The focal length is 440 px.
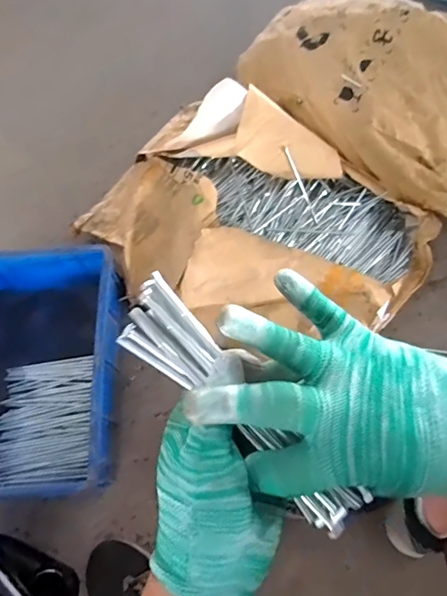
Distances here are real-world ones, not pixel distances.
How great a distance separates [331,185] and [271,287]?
11.05 inches

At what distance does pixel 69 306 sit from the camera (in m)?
0.870

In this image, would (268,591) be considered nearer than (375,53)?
Yes

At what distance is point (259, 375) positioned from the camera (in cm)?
29.7

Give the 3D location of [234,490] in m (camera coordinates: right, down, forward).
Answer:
(0.007, 0.108, 0.259)

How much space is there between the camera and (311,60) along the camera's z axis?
875 millimetres

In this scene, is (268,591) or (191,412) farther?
(268,591)

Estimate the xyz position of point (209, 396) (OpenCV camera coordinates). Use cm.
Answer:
(-0.7, 5.4, 24.8)

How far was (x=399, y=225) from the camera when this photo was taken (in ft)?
3.029

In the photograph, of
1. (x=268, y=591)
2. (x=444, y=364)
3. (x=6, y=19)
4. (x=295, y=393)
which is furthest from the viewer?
(x=6, y=19)

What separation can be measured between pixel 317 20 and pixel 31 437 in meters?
0.986

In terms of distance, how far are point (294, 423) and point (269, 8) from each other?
134.7 centimetres

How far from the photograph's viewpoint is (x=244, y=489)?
0.865ft

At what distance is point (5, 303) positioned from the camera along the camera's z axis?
0.845 m

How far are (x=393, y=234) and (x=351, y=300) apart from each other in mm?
219

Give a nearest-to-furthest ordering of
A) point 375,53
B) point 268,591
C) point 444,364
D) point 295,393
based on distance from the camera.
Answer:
point 295,393 → point 444,364 → point 268,591 → point 375,53

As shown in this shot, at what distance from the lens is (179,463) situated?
0.266m

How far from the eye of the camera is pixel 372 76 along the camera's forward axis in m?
0.811

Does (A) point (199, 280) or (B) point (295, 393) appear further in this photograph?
(A) point (199, 280)

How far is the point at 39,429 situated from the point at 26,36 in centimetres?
133.3

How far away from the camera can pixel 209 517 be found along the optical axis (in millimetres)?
252

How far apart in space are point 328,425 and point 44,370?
0.724m

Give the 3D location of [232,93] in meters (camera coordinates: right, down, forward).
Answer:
(0.018, -0.395, 0.820)
